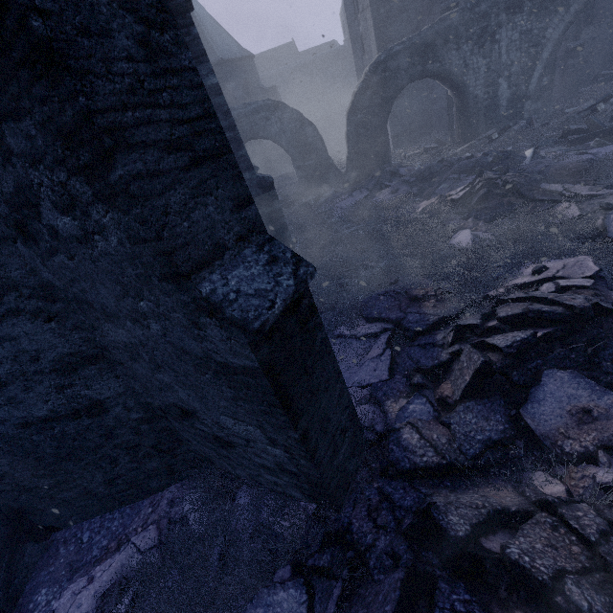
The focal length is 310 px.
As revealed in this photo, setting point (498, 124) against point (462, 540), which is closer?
point (462, 540)

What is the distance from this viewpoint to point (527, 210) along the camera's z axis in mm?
5250

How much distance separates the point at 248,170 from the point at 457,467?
5.72m

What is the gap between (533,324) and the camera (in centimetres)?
295

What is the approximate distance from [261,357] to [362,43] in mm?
20448

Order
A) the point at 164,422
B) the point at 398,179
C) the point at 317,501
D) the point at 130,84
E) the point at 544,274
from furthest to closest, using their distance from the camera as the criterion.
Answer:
the point at 398,179, the point at 544,274, the point at 164,422, the point at 317,501, the point at 130,84

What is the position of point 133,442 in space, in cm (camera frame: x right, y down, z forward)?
(-169, 133, 299)

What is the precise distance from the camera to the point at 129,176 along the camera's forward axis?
1.19 m

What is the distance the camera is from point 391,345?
3678 mm

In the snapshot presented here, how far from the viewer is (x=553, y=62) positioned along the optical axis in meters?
10.7

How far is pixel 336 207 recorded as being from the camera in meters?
9.50

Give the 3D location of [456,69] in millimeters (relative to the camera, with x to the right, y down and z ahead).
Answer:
(5101, -8067, 10430)

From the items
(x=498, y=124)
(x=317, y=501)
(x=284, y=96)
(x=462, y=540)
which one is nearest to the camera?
(x=462, y=540)

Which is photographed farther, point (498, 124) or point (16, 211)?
point (498, 124)

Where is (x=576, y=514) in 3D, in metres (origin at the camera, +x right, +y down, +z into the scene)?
(1.49, 1.15, 1.69)

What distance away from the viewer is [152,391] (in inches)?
99.0

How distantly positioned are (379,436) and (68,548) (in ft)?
11.3

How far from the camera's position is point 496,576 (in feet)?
5.24

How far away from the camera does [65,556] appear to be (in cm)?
311

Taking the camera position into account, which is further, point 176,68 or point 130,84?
point 176,68

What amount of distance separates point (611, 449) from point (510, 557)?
1186mm

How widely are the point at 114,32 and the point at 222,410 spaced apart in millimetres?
1988

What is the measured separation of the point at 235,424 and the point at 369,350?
2196 mm
